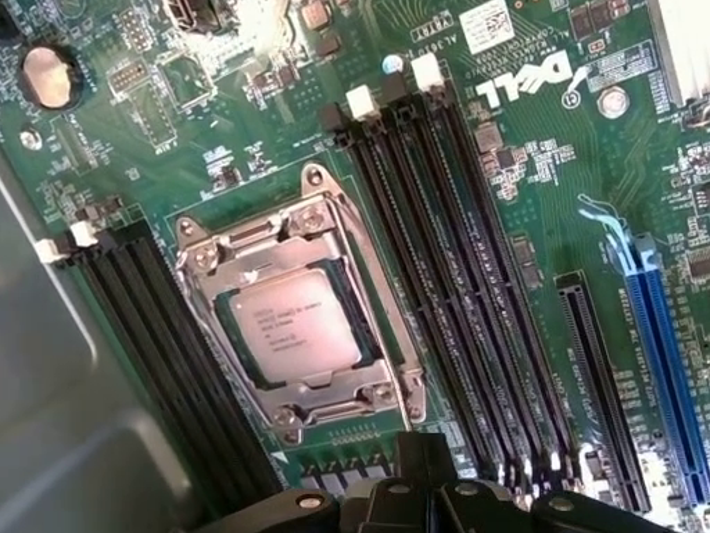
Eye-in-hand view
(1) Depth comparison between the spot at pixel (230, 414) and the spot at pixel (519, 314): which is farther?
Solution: the spot at pixel (230, 414)
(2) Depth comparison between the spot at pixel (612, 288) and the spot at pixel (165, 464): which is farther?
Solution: the spot at pixel (165, 464)
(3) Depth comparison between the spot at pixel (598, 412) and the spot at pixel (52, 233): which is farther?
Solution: the spot at pixel (52, 233)
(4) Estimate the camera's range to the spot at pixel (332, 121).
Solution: 15.7 centimetres
